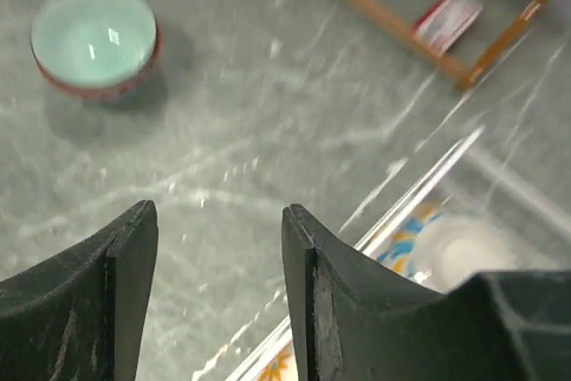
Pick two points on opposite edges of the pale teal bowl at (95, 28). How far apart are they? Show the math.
Actual span ≈ 11.3 cm
Edges: (31, 36), (156, 36)
Apparent span = 156 - 31 = 125 px
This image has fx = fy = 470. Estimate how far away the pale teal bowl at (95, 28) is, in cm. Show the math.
Distance = focal length · actual span / apparent span = 470 · 11.3 / 125 = 42.5 cm
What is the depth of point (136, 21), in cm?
43.8
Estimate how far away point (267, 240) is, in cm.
41.7
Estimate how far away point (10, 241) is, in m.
0.41
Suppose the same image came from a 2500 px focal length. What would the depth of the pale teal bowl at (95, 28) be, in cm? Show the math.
Distance = focal length · actual span / apparent span = 2500 · 11.3 / 125 = 226.0 cm
